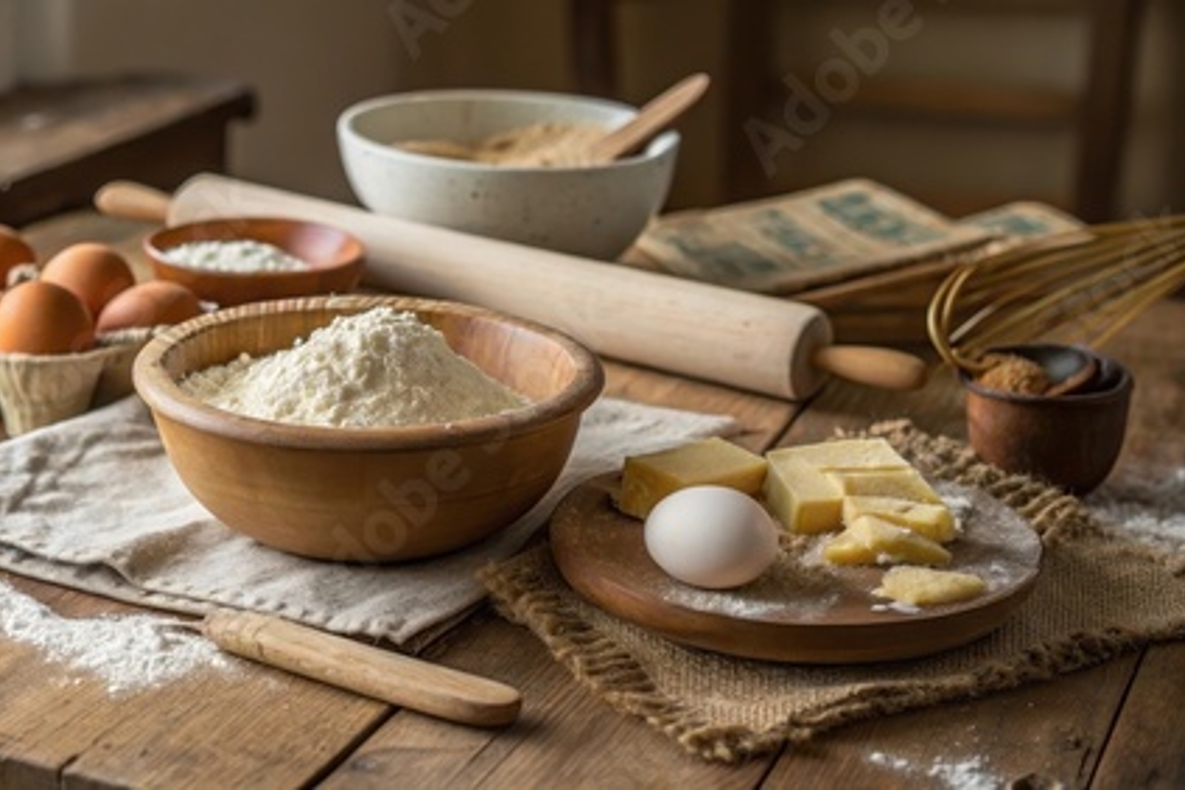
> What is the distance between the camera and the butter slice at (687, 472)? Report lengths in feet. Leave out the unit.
4.7
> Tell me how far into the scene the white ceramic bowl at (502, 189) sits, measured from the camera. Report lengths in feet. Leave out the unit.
5.8
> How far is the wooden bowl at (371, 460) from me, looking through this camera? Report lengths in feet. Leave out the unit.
4.5
